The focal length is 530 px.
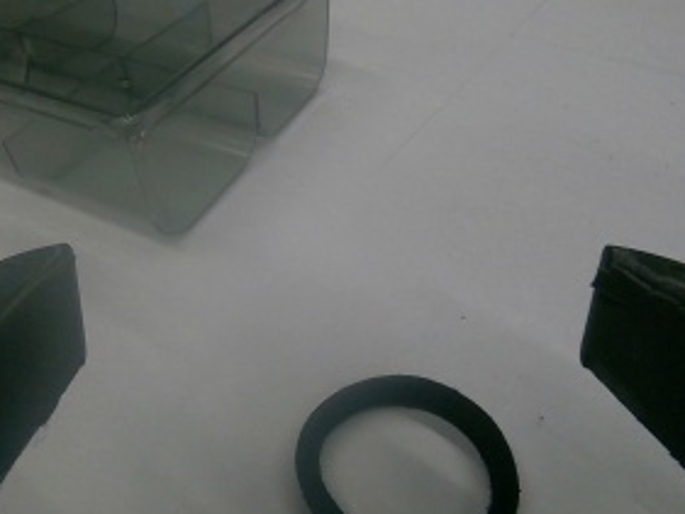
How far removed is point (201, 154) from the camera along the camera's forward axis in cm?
16.3

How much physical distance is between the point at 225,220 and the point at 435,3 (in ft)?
0.668

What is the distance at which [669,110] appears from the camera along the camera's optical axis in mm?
231

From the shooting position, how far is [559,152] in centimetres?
20.8

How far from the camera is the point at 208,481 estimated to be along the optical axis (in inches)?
4.65

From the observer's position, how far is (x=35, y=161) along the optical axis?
0.174 metres

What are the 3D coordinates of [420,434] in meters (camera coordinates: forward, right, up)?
(0.129, 0.018, -0.042)

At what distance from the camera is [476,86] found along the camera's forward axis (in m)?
0.240

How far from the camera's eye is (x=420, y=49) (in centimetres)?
26.2

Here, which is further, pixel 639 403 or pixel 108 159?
pixel 108 159

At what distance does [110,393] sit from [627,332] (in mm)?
115

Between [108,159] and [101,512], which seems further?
[108,159]

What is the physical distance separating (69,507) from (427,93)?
0.663ft

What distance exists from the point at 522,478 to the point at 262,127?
0.140 m

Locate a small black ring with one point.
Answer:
(408, 459)

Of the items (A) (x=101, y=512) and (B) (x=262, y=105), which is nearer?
(A) (x=101, y=512)

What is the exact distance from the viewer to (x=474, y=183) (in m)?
0.194

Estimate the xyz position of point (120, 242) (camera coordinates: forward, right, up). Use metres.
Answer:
(0.167, -0.073, 0.005)
